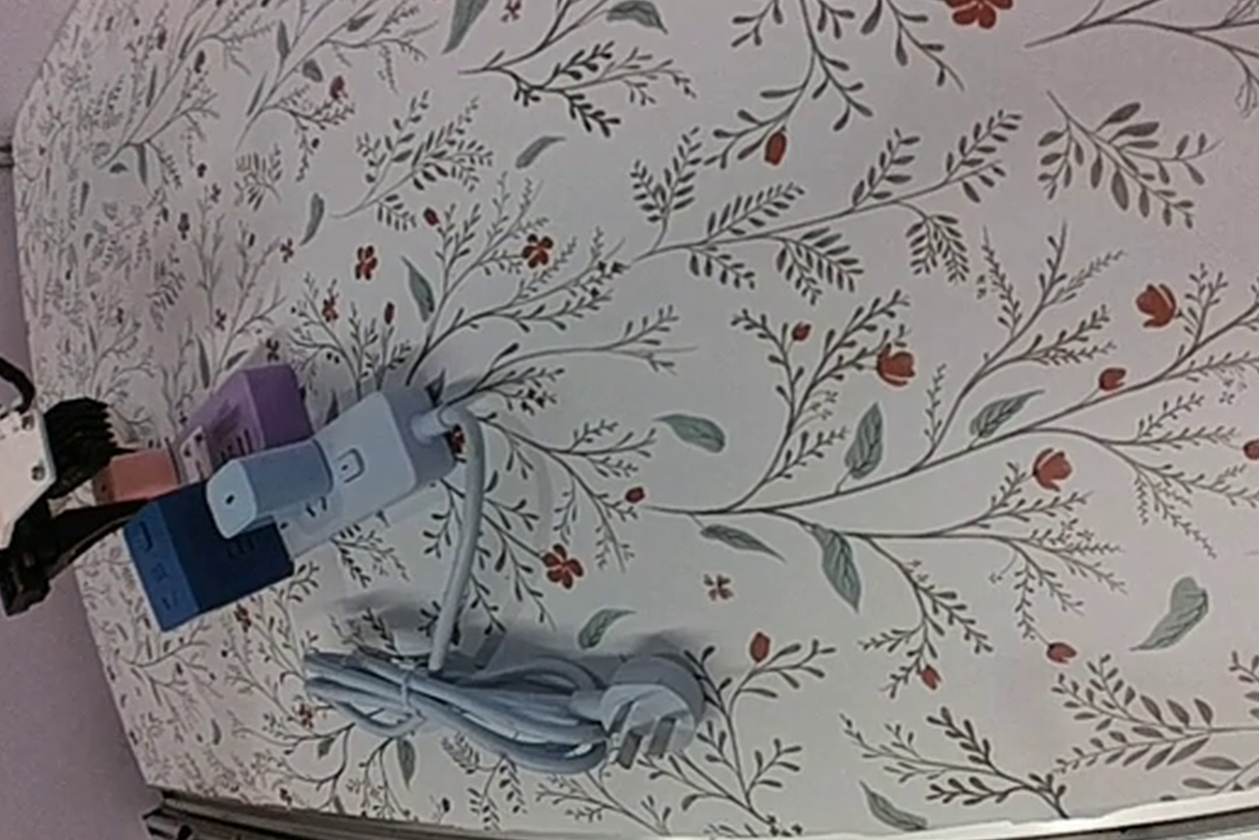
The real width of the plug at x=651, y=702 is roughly 38 mm.
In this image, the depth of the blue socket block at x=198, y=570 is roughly 331 mm.
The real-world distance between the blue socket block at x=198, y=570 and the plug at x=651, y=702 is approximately 222 mm.
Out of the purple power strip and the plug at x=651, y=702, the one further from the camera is the purple power strip.
